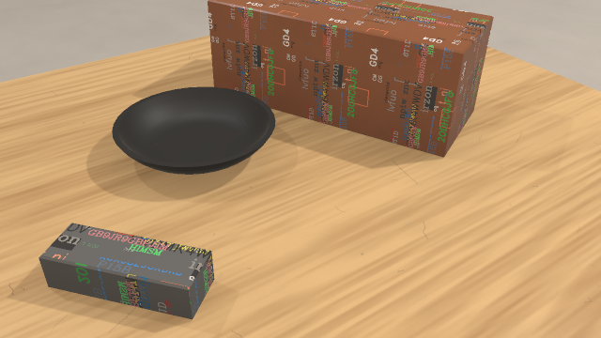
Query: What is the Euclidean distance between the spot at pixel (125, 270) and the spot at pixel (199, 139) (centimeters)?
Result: 11.2 centimetres
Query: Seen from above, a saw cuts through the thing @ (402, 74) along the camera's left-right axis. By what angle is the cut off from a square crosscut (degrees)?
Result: 62°
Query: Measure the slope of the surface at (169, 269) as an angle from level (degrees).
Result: 0°
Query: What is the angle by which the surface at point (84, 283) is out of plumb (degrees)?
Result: 0°
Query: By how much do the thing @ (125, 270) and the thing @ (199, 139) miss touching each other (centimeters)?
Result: 4.5 centimetres
